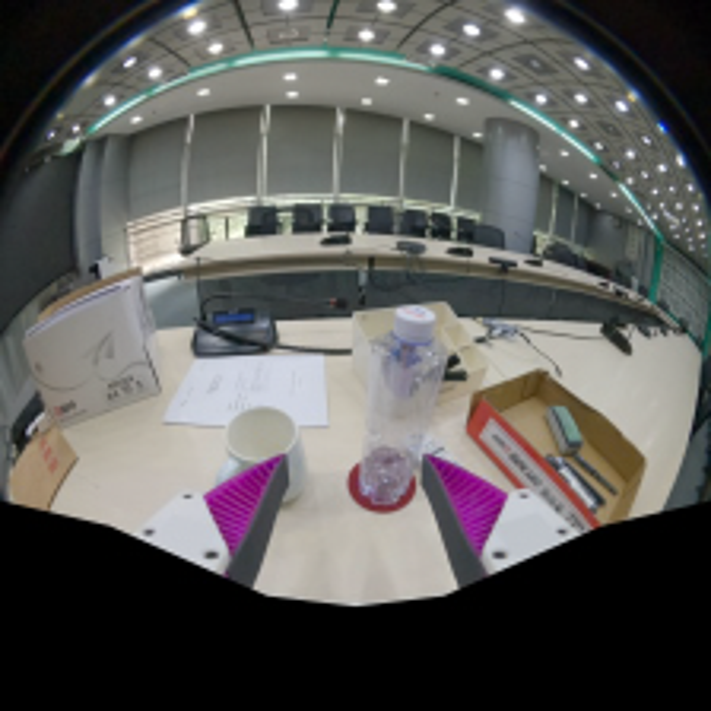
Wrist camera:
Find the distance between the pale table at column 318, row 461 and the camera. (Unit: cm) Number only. 36.1
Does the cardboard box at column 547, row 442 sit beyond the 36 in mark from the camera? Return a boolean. false
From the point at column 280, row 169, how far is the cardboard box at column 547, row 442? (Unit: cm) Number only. 518.5
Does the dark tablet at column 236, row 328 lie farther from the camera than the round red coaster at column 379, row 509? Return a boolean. true
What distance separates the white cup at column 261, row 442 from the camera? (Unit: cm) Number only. 31.7
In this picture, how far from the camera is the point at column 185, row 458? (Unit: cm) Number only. 32.8
